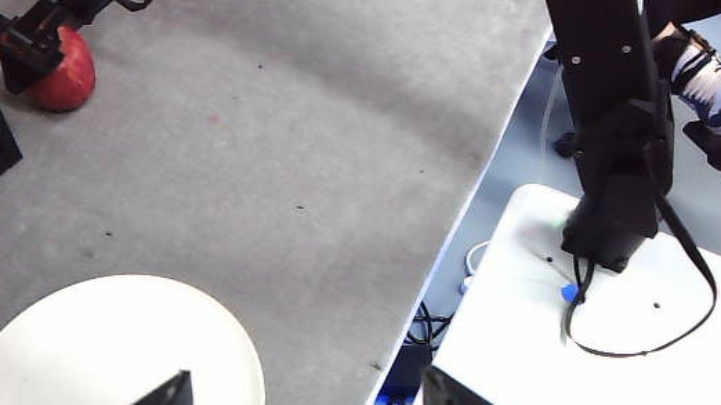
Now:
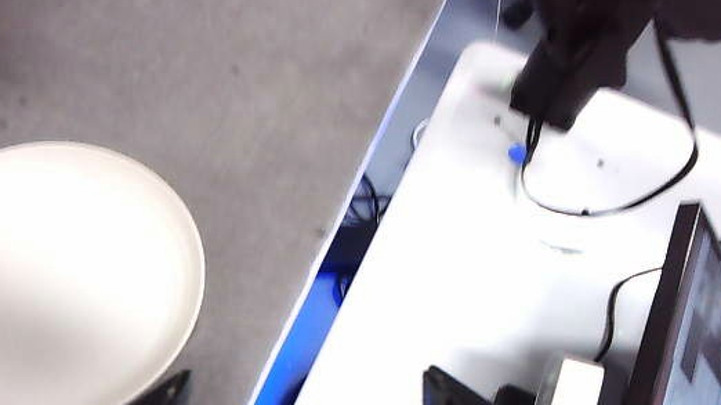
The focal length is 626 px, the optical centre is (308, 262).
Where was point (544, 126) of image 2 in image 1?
[597, 268]
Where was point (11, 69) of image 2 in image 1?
[101, 205]
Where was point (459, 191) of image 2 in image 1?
[514, 329]
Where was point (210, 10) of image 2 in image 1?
[280, 153]
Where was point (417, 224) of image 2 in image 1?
[473, 361]
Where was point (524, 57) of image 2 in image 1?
[574, 199]
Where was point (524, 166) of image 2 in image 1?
[574, 306]
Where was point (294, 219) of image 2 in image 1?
[352, 350]
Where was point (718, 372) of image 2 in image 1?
out of view
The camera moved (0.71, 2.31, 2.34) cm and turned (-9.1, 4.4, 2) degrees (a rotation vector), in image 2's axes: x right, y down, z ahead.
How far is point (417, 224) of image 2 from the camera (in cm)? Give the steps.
Same point in image 1: (473, 361)
Lens distortion: small
With the camera's turn undone = (473, 361) rotated by (9.1, -4.4, -2) degrees = (422, 255)
Disparity in y = 255 - 224 = 31 px
Pixels from centre = 255 - 262 = -7 px
Depth = (focal length × move down - pixels from centre × move ahead) / disparity = (626 × 2.31 - (-7) × 2.34) / 31 = (1446.06 - (-16.38)) / 31 = 1462.44 / 31 = 47.2 cm
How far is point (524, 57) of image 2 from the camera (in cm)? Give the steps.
Same point in image 1: (574, 199)
Lens distortion: small
With the camera's turn undone = (574, 199) rotated by (9.1, -4.4, -2) degrees = (522, 91)
Disparity in y = 91 - 57 = 34 px
Pixels from centre = 91 - 262 = -171 px
Depth = (focal length × move down - pixels from centre × move ahead) / disparity = (626 × 2.31 - (-171) × 2.34) / 34 = (1446.06 - (-400.14)) / 34 = 1846.2 / 34 = 54.3 cm
